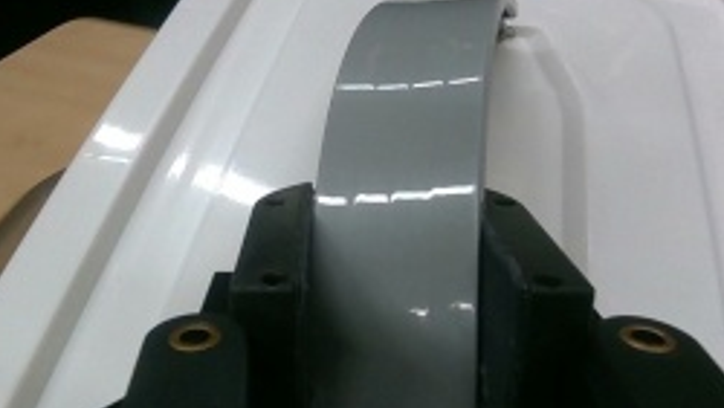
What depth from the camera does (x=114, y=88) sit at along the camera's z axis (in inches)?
22.18

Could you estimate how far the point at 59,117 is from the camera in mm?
532

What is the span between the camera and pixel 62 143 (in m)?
0.501

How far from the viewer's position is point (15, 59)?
0.620 metres

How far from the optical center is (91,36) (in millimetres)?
651
